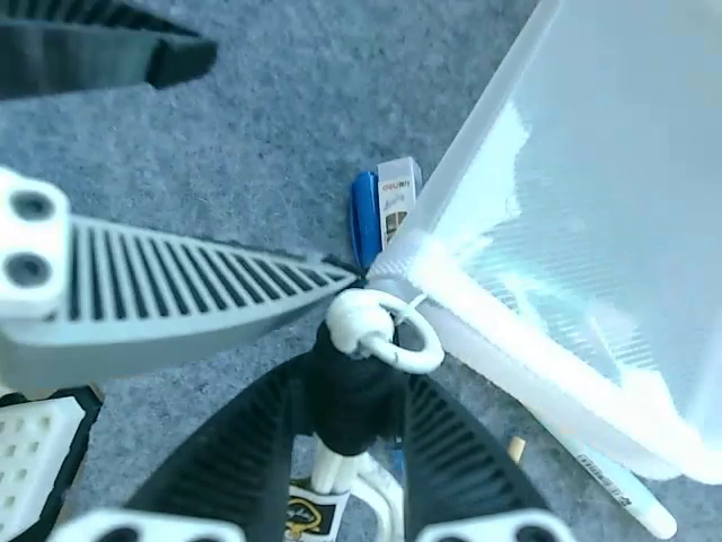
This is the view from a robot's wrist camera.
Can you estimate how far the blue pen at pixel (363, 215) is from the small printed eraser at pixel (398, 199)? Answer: 1.7 centimetres
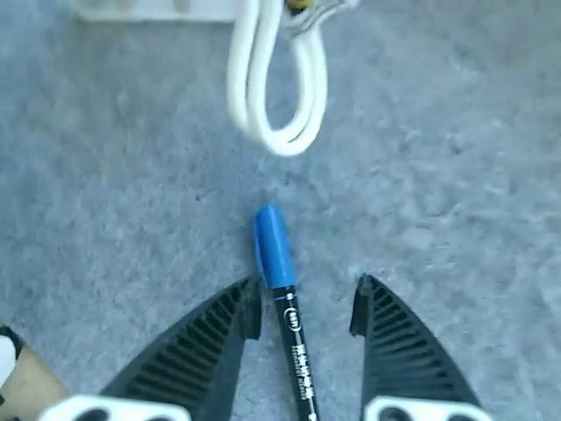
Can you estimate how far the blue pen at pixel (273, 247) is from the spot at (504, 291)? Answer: 11.6 centimetres
